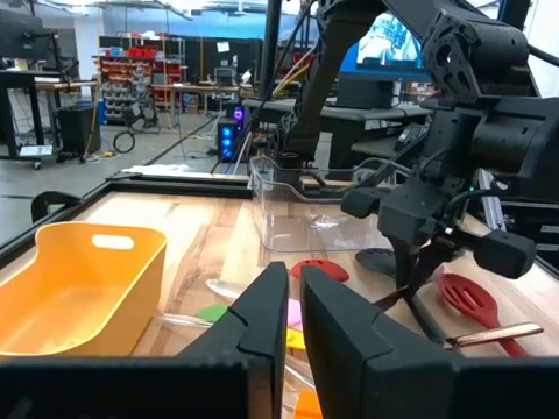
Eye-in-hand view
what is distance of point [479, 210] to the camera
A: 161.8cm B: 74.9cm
B: 74.9cm

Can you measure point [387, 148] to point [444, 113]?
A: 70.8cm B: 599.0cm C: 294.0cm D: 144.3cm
A: 70.8cm

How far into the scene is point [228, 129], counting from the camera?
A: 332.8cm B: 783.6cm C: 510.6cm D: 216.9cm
A: 332.8cm

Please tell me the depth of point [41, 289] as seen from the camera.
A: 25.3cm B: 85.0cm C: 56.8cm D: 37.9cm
D: 37.9cm

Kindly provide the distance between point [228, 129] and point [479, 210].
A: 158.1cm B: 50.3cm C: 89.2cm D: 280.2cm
D: 280.2cm

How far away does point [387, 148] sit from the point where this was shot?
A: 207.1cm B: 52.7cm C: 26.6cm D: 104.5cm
D: 104.5cm

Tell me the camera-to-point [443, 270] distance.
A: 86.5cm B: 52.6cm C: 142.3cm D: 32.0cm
B: 52.6cm

